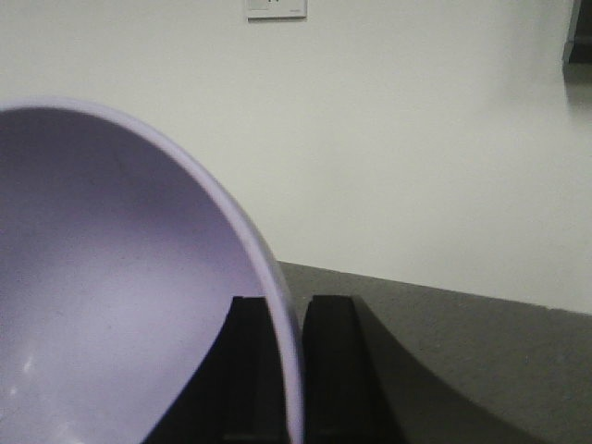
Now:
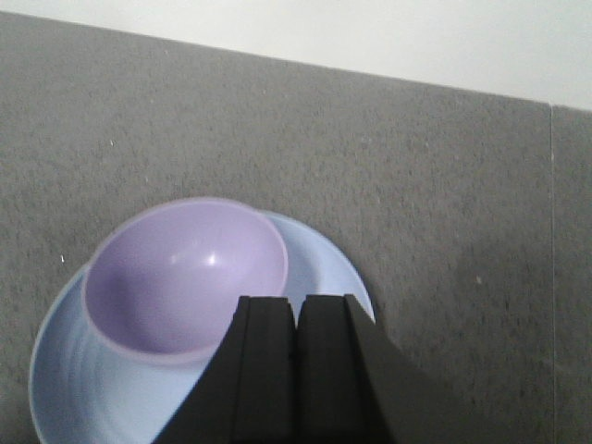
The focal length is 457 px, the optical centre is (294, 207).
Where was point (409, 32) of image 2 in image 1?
[413, 245]
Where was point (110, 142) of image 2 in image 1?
hidden
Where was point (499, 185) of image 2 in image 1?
[510, 384]
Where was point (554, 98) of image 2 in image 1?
[551, 301]
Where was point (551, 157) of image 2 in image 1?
[556, 357]
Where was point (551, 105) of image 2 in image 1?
[549, 308]
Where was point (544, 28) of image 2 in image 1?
[527, 243]
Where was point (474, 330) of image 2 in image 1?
out of view
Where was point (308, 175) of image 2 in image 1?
hidden
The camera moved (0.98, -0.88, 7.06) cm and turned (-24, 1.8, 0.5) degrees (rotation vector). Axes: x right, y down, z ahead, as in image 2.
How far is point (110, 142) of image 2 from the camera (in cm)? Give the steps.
In image 1: hidden, so can't triangulate
Depth ~ 50.7 cm
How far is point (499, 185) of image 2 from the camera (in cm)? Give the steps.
In image 1: (510, 384)
Lens distortion: small
Corrected for the turn = (510, 384) rotated by (24, -1.8, -0.5) degrees = (480, 182)
Disparity in x = 480 - 499 = -19 px
Pixels from centre = 480 - 294 = 186 px
Depth = (focal length * move right - pixels from centre * move ahead) / disparity = (457 * 0.98 - 186 * 7.06) / (-19) = (447.86 - 1313.16) / (-19) = -865.3 / (-19) = 45.5 cm
